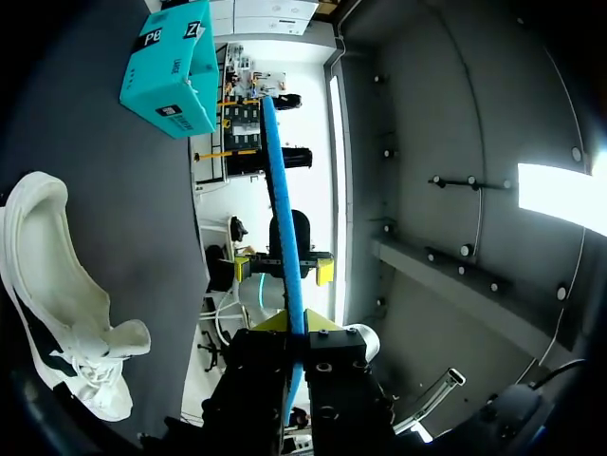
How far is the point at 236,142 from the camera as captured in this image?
8.139 ft

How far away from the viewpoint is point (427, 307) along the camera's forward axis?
2.405 m

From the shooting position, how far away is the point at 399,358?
116.45 inches

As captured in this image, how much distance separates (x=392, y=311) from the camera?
3.311m

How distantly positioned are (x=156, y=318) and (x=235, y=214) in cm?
282.2

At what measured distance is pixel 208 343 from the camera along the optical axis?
269.9cm

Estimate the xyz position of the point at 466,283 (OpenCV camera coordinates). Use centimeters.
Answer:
(168.3, 51.6, 148.8)

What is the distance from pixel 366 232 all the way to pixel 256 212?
189.9 cm

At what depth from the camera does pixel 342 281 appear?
140.50 inches

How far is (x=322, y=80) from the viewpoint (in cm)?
295.3

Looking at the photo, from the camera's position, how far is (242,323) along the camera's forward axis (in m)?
3.566

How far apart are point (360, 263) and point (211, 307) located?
113.58 inches

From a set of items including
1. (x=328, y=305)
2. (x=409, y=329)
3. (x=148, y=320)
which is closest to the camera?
(x=148, y=320)

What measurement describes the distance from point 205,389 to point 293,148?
337.4 centimetres

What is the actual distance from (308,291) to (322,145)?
269.5cm

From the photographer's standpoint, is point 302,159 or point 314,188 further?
point 314,188

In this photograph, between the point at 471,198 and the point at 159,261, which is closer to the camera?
the point at 159,261

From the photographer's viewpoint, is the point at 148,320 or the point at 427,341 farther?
the point at 427,341

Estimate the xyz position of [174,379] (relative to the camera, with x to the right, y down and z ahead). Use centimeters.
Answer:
(-31.7, 36.3, 32.0)

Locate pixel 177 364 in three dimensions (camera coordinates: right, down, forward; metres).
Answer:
(-0.331, 0.350, 0.373)

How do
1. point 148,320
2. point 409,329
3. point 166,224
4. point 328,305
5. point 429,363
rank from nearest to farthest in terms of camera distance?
point 148,320
point 166,224
point 429,363
point 409,329
point 328,305

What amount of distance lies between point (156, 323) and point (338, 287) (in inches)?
141.13

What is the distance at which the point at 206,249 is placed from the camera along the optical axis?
9.533 ft
